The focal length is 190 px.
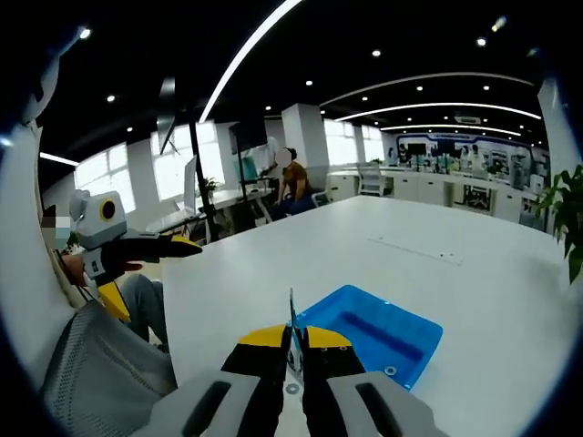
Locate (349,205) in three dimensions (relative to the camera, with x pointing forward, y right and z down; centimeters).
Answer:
(98.9, 29.5, -15.3)

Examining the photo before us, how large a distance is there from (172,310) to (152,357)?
15.6 cm

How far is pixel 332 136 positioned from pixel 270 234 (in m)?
5.21

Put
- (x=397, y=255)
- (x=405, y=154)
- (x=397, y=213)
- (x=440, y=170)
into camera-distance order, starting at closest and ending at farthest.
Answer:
1. (x=397, y=255)
2. (x=397, y=213)
3. (x=440, y=170)
4. (x=405, y=154)

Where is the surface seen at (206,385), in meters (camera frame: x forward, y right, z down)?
(0.044, -0.029, 0.051)

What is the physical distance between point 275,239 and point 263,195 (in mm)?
1684

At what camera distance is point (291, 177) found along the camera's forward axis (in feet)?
7.14

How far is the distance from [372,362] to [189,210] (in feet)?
2.85

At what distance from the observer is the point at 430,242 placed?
1.500 feet

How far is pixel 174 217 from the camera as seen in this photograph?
2.604ft

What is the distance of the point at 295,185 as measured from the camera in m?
2.21

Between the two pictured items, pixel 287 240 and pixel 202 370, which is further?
pixel 287 240

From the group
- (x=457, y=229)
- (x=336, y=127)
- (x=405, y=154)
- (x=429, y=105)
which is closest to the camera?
(x=457, y=229)

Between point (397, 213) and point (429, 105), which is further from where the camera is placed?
point (429, 105)

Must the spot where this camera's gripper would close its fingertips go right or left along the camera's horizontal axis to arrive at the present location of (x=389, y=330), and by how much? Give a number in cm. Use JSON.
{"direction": "right", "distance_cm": 12.9}

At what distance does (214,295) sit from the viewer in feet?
1.25

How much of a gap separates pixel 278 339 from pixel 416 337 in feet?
0.69

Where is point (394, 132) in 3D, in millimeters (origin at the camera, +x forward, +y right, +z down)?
(5175, 3406, -3429)

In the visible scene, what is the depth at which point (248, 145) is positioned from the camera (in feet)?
5.81

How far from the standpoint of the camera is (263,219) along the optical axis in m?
2.48

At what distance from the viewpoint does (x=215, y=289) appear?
0.40 m

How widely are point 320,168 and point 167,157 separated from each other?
332.4 cm

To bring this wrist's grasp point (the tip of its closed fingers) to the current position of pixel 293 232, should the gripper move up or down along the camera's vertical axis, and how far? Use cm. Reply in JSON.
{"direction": "up", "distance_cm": 6.6}

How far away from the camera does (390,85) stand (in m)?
2.64

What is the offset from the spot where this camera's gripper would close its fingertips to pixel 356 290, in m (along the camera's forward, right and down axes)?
(0.138, 0.088, 0.022)

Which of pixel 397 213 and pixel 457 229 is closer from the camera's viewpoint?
pixel 457 229

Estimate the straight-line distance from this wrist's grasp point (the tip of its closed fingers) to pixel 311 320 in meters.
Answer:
0.13
